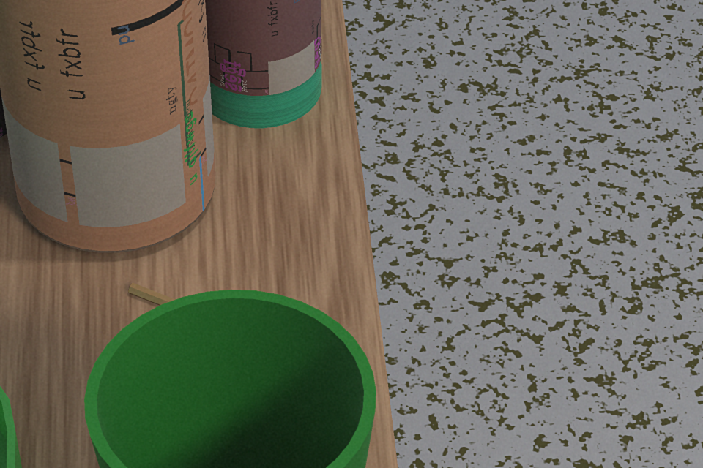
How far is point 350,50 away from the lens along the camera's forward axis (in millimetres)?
2107

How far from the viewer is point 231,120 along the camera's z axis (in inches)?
29.15

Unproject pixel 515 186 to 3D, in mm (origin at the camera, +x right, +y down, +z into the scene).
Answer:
(150, -44, 1972)

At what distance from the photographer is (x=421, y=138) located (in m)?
2.017

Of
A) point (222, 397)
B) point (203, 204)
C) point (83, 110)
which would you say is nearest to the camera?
point (222, 397)

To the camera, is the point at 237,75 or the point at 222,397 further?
the point at 237,75

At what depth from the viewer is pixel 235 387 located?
561 millimetres

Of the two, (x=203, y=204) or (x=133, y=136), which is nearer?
(x=133, y=136)

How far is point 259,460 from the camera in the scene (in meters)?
0.578

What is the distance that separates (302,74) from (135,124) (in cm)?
9.3

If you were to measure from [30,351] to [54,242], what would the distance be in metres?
0.048

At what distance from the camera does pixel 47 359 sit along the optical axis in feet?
2.184

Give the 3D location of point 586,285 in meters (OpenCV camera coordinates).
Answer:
(0.206, 0.045, 1.883)

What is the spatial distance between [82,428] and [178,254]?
0.252 feet

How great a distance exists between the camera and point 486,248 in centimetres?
191.6

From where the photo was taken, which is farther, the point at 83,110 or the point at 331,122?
the point at 331,122

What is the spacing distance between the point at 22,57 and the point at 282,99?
0.117 m

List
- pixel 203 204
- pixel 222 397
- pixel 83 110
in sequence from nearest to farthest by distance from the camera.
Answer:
pixel 222 397 < pixel 83 110 < pixel 203 204

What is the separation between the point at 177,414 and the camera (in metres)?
0.561

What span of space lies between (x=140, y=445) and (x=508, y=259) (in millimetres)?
1366

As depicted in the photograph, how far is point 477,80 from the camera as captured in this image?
2.076m

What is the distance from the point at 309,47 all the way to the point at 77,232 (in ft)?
0.341

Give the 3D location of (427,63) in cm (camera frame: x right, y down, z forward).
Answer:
(7.4, -16.6, 209.4)
